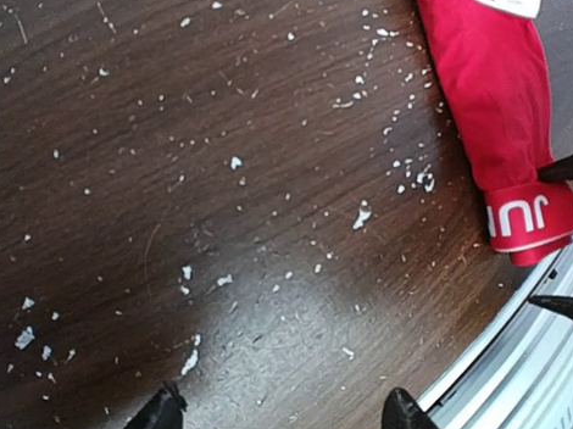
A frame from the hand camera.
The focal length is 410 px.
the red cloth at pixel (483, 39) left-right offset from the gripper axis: right: 12.3 cm
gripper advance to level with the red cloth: 18.2 cm
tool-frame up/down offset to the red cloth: up: 8.3 cm
